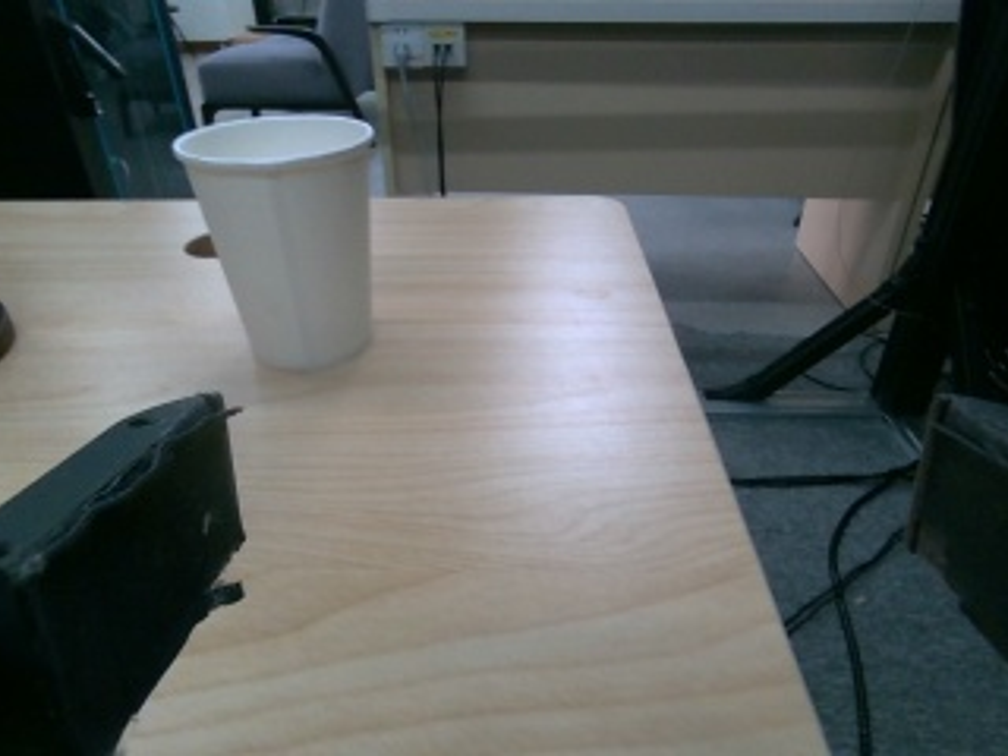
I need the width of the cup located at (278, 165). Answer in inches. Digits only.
2.3

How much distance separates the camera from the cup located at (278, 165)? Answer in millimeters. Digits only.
234

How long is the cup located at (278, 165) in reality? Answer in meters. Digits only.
0.105

